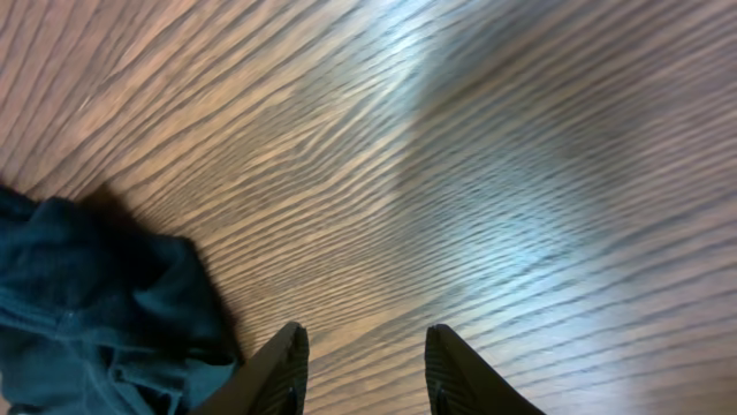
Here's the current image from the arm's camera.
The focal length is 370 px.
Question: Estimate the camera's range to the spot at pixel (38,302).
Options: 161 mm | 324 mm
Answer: 161 mm

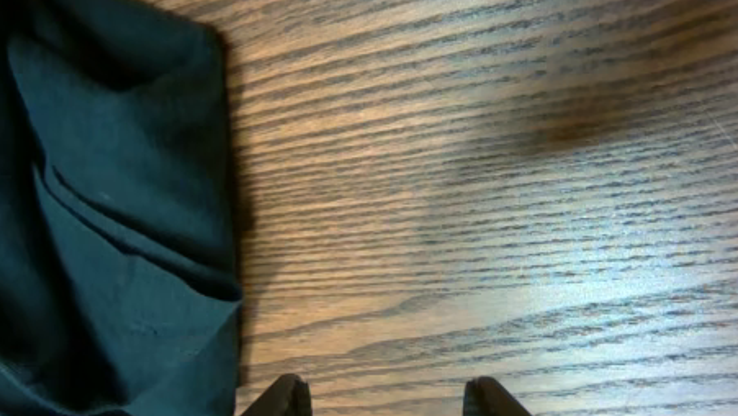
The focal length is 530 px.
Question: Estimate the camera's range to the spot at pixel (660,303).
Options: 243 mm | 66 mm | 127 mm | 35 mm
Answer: 127 mm

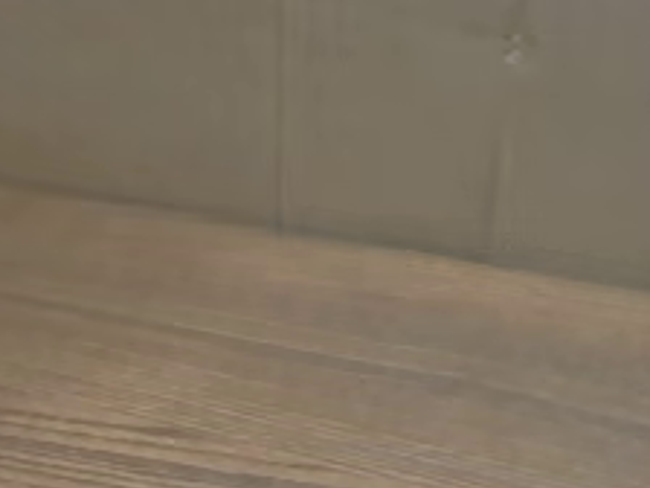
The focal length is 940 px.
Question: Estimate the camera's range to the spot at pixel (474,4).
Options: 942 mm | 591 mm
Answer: 591 mm

